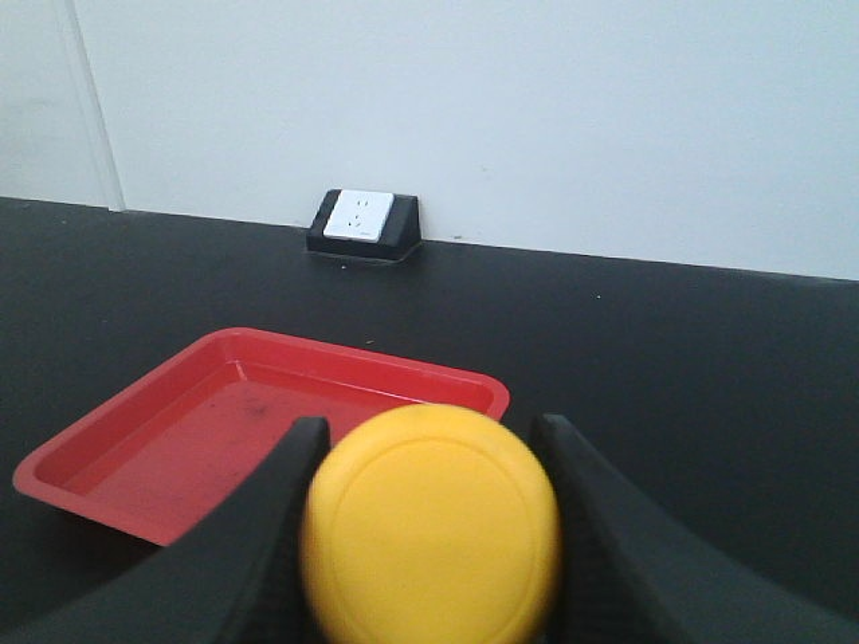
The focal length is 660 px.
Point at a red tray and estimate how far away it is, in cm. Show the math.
Pixel: (159, 455)
Edge pixels: (33, 497), (402, 358)
Span in the image = √((402 - 33)² + (497 - 358)²) = 394 px
True span ≈ 31.4 cm
Distance from the camera = focal length · true span / span in the image = 660 · 31.4 / 394 = 52.6 cm
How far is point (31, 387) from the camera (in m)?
0.679
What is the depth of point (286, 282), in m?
0.888
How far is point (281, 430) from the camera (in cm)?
59.0
